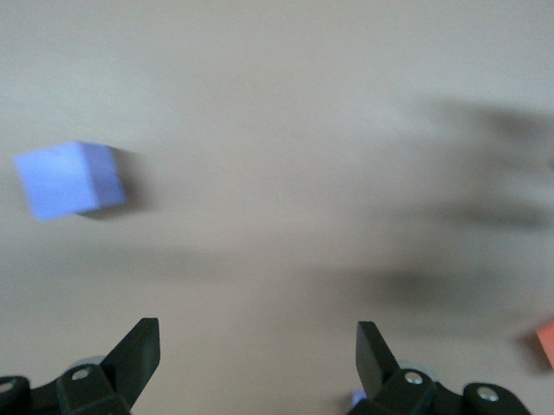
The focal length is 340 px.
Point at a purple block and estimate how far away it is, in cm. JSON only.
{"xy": [70, 177], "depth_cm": 29.7}
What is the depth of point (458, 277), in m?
0.387
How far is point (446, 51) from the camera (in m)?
0.351
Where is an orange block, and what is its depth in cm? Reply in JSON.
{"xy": [541, 332], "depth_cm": 40.1}
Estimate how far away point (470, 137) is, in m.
0.365
